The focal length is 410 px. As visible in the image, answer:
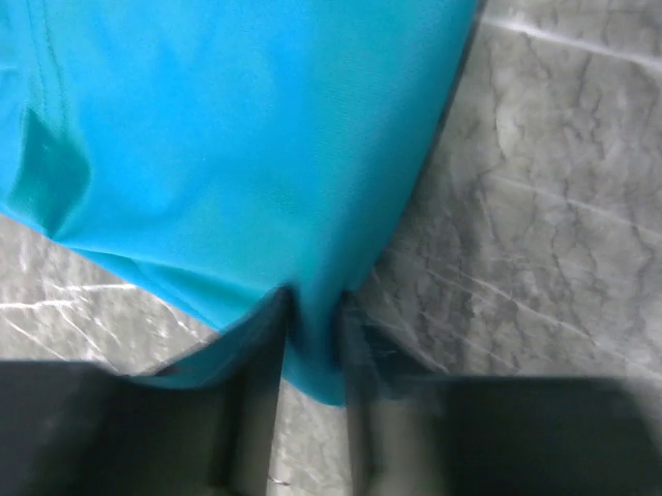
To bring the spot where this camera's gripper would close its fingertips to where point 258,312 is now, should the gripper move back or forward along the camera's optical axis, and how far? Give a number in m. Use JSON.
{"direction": "back", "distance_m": 0.033}

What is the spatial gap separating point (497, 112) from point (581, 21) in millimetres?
32

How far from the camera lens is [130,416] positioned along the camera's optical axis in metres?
0.038

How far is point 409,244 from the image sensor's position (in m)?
0.141

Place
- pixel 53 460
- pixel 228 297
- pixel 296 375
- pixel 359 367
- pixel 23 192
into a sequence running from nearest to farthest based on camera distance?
pixel 53 460 < pixel 359 367 < pixel 296 375 < pixel 228 297 < pixel 23 192

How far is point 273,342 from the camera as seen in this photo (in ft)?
0.339

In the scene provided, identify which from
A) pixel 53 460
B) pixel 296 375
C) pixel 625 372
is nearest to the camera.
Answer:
pixel 53 460

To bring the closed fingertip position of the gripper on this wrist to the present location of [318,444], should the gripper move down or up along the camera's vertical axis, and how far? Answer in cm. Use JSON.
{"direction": "down", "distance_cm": 6.1}

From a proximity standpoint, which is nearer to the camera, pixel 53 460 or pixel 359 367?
pixel 53 460

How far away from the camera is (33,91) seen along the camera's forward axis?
0.227 m

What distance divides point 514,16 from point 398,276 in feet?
0.293

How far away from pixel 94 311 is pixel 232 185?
0.409ft

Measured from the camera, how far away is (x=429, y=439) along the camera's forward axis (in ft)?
0.099

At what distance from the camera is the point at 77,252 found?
20.9 centimetres

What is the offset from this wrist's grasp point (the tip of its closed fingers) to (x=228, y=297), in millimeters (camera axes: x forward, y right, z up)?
(17, -36, -1)

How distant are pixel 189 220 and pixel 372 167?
8.8 centimetres

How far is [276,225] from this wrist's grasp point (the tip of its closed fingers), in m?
0.032

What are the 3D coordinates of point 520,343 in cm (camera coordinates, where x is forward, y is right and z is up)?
(12.7, 6.0, -2.9)

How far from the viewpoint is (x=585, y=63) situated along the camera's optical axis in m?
0.114

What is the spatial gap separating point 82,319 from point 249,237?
0.456ft

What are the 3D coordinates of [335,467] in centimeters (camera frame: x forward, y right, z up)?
(16.1, 0.2, -8.7)

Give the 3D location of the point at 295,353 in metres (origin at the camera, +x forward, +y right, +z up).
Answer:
(0.145, -0.012, -0.037)

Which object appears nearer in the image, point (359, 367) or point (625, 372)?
point (359, 367)

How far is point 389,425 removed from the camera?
42 mm

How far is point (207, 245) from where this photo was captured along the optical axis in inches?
6.75

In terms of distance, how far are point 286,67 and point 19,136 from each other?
0.172 metres

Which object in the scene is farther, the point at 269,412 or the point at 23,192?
the point at 23,192
